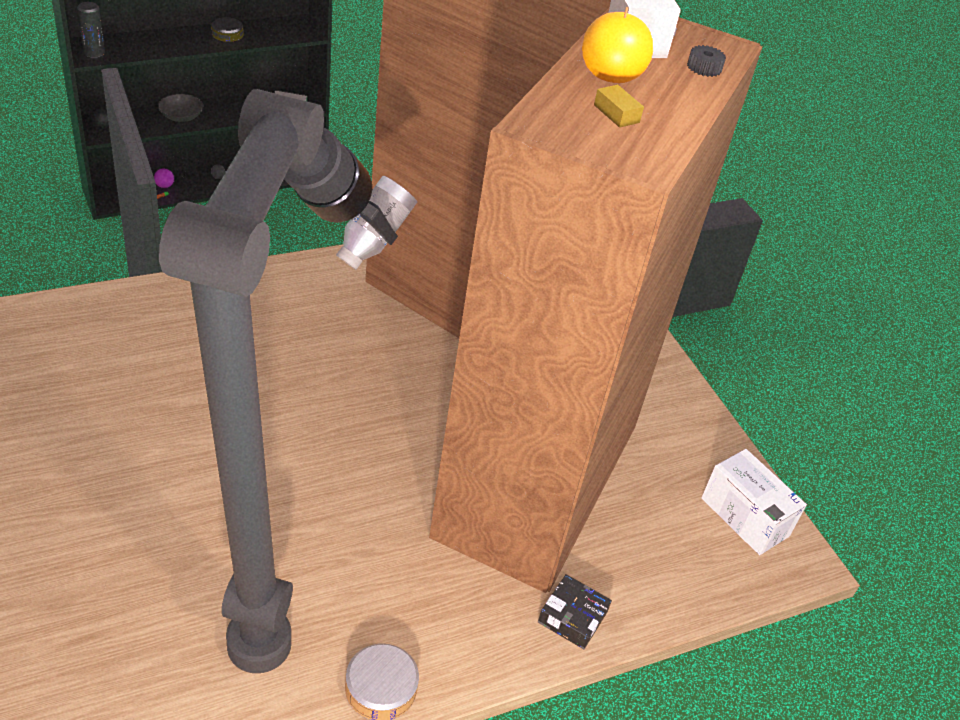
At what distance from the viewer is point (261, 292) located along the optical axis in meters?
1.741

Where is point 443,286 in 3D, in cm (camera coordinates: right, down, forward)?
(-5.7, -11.5, 167.4)

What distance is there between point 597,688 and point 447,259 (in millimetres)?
1052

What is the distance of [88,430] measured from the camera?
1.492 m

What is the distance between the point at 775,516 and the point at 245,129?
34.29 inches

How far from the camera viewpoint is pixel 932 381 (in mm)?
3035

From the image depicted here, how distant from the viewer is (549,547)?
1332mm

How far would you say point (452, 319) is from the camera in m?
1.702

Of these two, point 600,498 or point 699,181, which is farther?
point 600,498

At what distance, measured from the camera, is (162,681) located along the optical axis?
1.240 metres

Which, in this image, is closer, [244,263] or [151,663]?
[244,263]

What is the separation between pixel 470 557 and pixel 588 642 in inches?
7.51

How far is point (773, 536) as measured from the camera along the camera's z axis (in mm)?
1462

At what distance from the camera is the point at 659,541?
1477 mm

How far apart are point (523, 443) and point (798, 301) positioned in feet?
7.215

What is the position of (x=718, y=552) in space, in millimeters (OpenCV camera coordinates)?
(329, 265, 1476)

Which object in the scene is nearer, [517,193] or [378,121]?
[517,193]
